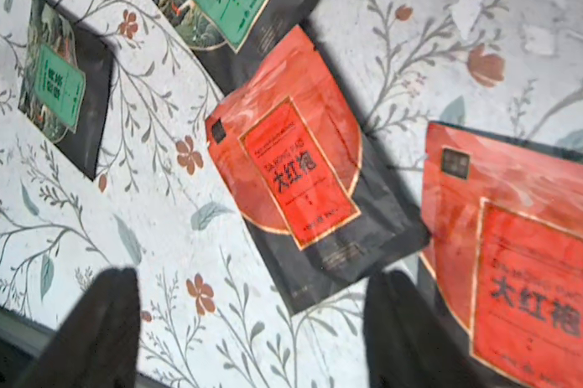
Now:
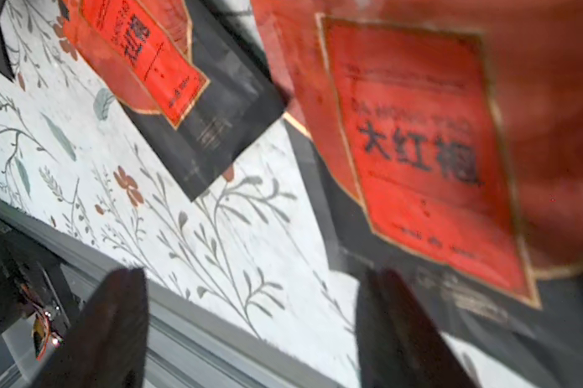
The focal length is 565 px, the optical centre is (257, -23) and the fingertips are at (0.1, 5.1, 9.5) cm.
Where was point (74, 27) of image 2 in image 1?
[223, 149]
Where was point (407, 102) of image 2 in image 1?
[539, 272]
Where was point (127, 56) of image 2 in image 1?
[276, 182]
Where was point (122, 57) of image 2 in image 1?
[268, 182]
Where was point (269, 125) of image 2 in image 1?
[404, 256]
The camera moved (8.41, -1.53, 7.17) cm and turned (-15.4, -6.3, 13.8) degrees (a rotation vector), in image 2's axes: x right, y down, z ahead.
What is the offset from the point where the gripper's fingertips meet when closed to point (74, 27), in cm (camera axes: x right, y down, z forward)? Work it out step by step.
Same point in image 1: (223, 149)
Lens distortion: small
With the camera's turn undone = (223, 149) rotated by (15.4, 6.3, -13.8) degrees = (308, -11)
Disparity in x = 308 - 74 = 234 px
Pixels from centre = 308 - 257 = 51 px
Depth = (focal length * move right - pixels from centre * move ahead) / disparity = (565 * 8.41 - 51 * 7.17) / 234 = (4751.65 - 365.67) / 234 = 4385.98 / 234 = 18.7 cm
Right of the camera ~ -6.0 cm
Down from the camera ~ 1.5 cm
From the fingertips = (right, down, depth) - fingertips = (-6.0, 1.5, 18.7) - (0.1, 5.1, 9.5) = (-6.1, -3.6, 9.2) cm
Between the fingers? no
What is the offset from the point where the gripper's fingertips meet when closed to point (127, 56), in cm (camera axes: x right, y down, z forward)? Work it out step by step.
Same point in image 1: (276, 182)
Lens distortion: small
With the camera's turn undone = (276, 182) rotated by (15.4, 6.3, -13.8) degrees = (364, 8)
Disparity in x = 364 - 127 = 237 px
Pixels from centre = 364 - 257 = 107 px
Depth = (focal length * move right - pixels from centre * move ahead) / disparity = (565 * 8.41 - 107 * 7.17) / 237 = (4751.65 - 767.19) / 237 = 3984.46 / 237 = 16.8 cm
Right of the camera ~ -3.9 cm
Down from the camera ~ 2.2 cm
From the fingertips = (right, down, depth) - fingertips = (-3.9, 2.2, 16.8) - (0.1, 5.1, 9.5) = (-4.0, -2.9, 7.3) cm
Between the fingers? no
